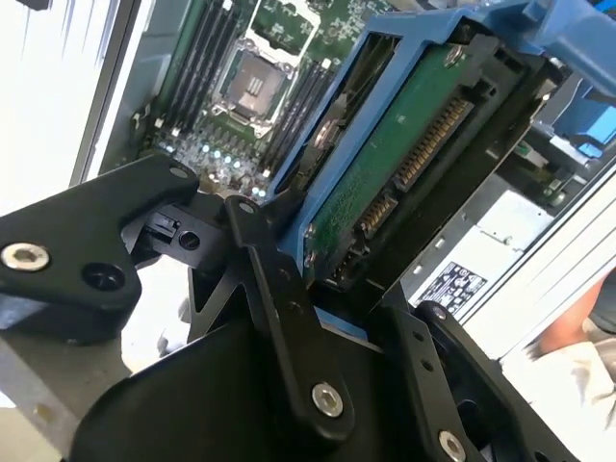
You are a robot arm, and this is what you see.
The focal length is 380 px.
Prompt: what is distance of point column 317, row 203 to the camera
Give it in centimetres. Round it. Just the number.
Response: 13

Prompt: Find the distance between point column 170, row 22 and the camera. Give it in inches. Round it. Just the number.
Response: 14

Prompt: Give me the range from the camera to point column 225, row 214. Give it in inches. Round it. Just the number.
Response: 4

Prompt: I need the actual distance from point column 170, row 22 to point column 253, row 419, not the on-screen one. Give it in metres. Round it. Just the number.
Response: 0.40

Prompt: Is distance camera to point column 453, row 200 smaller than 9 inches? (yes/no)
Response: Yes

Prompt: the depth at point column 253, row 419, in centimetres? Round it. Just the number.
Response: 6

